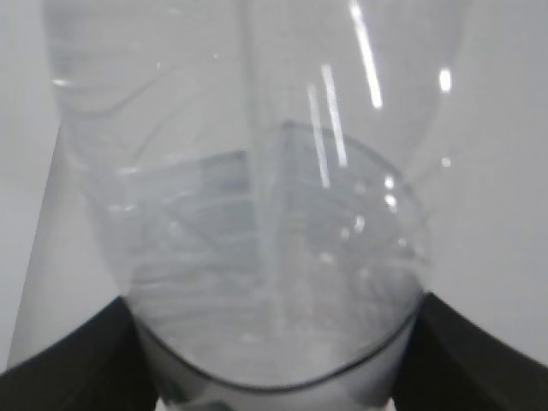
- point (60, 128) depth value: 41.5 centimetres
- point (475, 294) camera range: 26.0 centimetres
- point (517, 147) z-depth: 27.4 centimetres
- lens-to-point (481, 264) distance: 26.4 centimetres
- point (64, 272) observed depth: 41.2 centimetres
